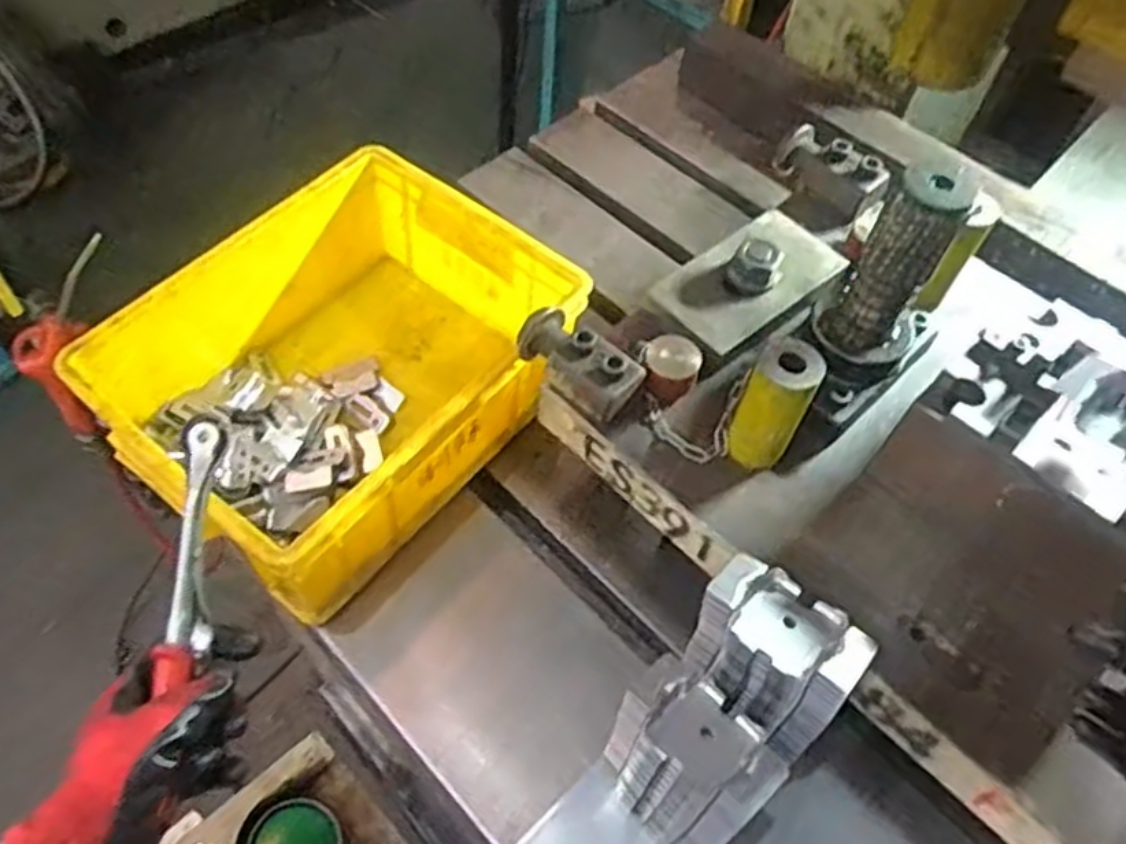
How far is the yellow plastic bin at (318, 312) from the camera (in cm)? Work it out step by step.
Endpoints: (471, 198), (168, 505)
Actual span ~ 36.4 cm
Apparent span = sqrt((471 - 168)**2 + (505 - 198)**2) = 431 px
Focal length ~ 850 px
Depth = focal length * actual span / apparent span = 850 * 36.4 / 431 = 71.8 cm
